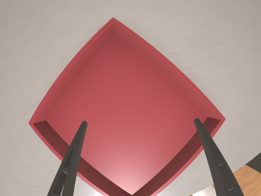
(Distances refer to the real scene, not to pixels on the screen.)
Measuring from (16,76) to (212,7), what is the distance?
350 mm

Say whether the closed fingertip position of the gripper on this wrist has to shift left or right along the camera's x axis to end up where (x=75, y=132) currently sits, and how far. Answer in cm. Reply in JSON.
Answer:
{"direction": "left", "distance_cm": 8.3}

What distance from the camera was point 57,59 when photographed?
0.163 m

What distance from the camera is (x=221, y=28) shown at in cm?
15.9

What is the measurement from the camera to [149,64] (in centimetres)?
15.7

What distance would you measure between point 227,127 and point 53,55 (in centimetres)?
27.4

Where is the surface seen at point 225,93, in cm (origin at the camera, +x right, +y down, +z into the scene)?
(13.7, -0.7, 15.7)

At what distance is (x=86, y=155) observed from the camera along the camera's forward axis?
157mm

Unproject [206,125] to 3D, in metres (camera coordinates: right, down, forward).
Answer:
(0.094, 0.034, 0.145)

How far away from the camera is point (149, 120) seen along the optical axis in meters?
0.156

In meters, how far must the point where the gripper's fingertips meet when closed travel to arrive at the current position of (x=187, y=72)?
0.091

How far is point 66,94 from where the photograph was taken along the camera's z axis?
159 mm

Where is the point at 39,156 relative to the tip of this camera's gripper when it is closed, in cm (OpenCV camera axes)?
(-15.5, 6.9, 3.8)

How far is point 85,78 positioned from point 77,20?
0.308 feet

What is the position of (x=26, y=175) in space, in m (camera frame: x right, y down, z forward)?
(-0.191, 0.143, 0.162)

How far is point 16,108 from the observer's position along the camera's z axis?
164 mm

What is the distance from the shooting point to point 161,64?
137mm

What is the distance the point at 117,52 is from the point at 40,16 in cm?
16.6

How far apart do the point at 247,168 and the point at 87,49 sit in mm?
852

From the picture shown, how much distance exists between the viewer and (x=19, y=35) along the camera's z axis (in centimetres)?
16.7

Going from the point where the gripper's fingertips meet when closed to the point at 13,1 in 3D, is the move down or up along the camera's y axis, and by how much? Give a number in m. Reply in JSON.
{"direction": "up", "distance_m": 0.255}

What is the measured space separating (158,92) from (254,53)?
205mm
